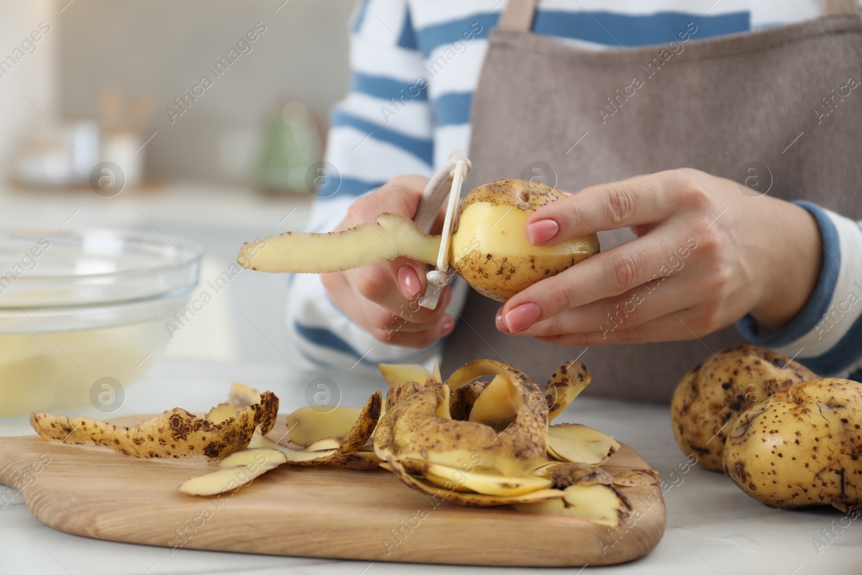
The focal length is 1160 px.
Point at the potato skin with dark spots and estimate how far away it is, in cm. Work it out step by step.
Pixel: (165, 431)
Opposite edges: (39, 435), (271, 426)
Apparent span = sqrt((271 - 39)^2 + (435 - 426)^2) = 232 px
Real span: about 12.3 cm
Distance from the camera = focal length * real span / apparent span = 1160 * 12.3 / 232 = 61.5 cm
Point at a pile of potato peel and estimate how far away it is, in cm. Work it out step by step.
Pixel: (402, 441)
Opposite edges: (31, 420), (656, 476)
Apparent span = sqrt((656 - 31)^2 + (476 - 420)^2) = 628 px
Real span: about 32.4 cm
Distance from the camera = focal length * real span / apparent span = 1160 * 32.4 / 628 = 59.8 cm
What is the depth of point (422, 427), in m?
0.561
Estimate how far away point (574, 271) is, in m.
0.609
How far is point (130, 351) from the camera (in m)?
0.750
